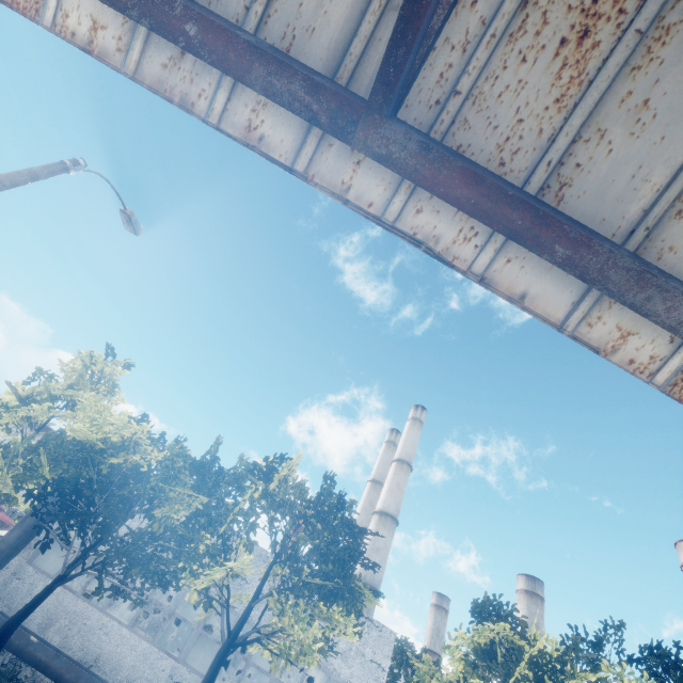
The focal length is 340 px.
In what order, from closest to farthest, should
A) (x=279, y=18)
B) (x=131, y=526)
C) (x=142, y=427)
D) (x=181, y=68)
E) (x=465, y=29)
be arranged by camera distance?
(x=465, y=29) → (x=279, y=18) → (x=181, y=68) → (x=142, y=427) → (x=131, y=526)

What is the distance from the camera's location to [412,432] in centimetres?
4047

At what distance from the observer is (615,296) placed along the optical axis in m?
0.93

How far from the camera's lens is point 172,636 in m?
22.5

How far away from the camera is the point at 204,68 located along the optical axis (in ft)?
3.45

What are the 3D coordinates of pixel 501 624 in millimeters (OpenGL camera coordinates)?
(3643, -6469, -7797)

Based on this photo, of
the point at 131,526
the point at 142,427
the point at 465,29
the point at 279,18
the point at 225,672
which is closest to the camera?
the point at 465,29

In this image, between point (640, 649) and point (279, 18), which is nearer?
point (279, 18)

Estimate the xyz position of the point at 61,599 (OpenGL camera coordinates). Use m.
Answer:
(-12.04, -11.07, -14.67)

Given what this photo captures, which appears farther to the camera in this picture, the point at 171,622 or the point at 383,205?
the point at 171,622

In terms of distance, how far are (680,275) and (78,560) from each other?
1575 centimetres

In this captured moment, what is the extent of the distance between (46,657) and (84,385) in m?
9.63

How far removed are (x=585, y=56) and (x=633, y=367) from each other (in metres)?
0.87

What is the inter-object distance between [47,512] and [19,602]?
7.90m

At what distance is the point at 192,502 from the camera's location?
1175 centimetres

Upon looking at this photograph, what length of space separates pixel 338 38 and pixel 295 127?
0.26 m

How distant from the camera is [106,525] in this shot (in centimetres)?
1071

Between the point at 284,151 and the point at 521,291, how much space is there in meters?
0.85

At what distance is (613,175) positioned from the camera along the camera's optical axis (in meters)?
0.94

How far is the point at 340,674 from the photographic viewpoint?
1628cm

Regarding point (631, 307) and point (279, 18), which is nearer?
point (631, 307)

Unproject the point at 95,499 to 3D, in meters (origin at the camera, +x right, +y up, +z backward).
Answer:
(-8.45, -5.45, -11.73)

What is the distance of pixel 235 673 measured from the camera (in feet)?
74.0
